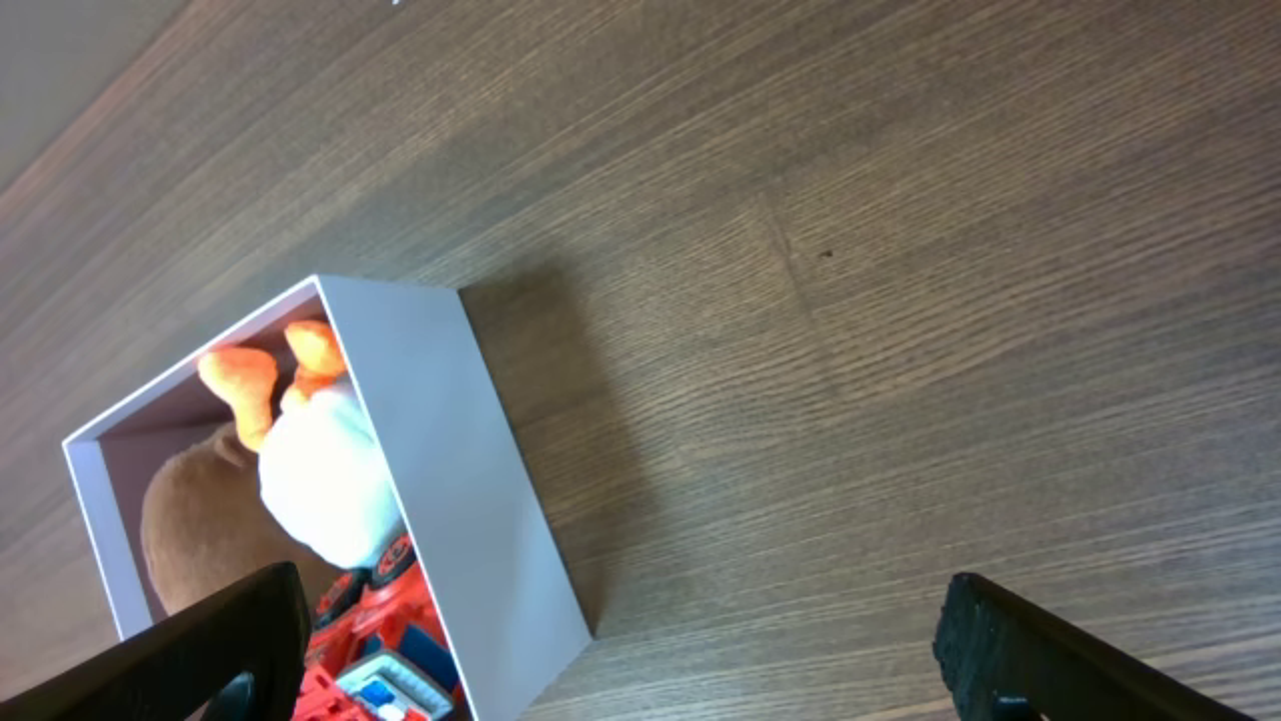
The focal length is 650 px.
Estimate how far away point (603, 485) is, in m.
0.314
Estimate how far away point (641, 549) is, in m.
0.308
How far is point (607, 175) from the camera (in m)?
0.309
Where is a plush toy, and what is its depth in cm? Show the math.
Position in the image: (323, 469)
Endpoints: (266, 353), (350, 568)
Span in pixels = √((350 - 266)² + (568 - 353)²) = 231 px
Physical span ≈ 10.5 cm
Distance from the camera = focal length × physical span / span in pixels = 650 × 10.5 / 231 = 29.5 cm
